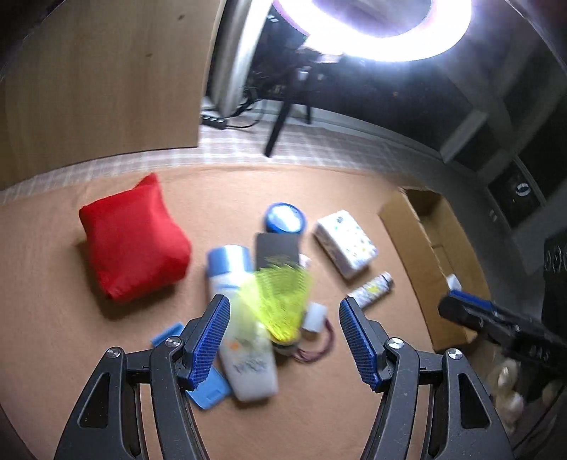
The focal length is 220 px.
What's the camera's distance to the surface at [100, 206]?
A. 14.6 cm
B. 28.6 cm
A
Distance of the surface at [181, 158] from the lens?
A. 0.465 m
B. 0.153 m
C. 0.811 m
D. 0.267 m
D
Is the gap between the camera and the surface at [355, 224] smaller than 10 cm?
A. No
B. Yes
A
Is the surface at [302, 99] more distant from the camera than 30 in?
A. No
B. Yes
A
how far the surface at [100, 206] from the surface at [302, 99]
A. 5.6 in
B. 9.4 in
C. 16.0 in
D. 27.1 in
C
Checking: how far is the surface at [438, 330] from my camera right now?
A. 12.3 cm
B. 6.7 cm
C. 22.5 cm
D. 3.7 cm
C
